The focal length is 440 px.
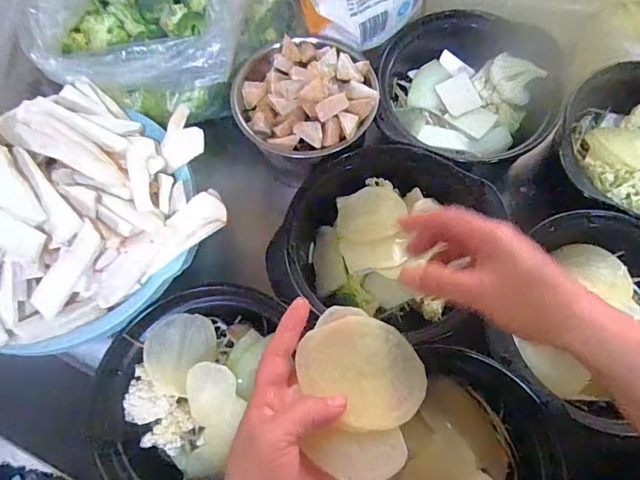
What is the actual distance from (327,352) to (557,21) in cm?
43.6

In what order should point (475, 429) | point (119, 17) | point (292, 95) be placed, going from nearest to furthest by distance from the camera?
point (475, 429) < point (292, 95) < point (119, 17)

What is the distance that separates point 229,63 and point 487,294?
0.31 m

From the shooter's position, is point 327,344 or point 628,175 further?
point 628,175

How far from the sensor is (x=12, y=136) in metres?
0.37

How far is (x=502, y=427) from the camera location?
0.37 metres

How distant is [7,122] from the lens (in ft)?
1.23

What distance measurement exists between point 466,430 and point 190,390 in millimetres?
232

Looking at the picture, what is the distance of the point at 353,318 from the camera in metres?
0.29

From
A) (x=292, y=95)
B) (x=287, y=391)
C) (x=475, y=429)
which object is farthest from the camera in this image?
(x=292, y=95)

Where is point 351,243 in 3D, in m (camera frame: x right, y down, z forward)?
(0.030, 0.003, 0.409)

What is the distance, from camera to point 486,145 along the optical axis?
45.5 centimetres

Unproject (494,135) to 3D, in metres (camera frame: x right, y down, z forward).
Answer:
(0.185, -0.110, 0.455)

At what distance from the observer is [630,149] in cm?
41.9

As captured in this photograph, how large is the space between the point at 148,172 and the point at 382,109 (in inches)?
8.58

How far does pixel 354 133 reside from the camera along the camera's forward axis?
0.40 m

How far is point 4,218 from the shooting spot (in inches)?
13.48

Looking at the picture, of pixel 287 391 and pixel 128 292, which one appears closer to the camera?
pixel 287 391

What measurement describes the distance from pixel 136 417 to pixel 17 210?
0.586 ft

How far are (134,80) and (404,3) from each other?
10.55 inches

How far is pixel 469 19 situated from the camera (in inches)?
19.19

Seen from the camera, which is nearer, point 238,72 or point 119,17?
point 238,72

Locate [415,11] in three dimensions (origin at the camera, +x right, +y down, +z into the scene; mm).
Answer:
(99, -236, 451)
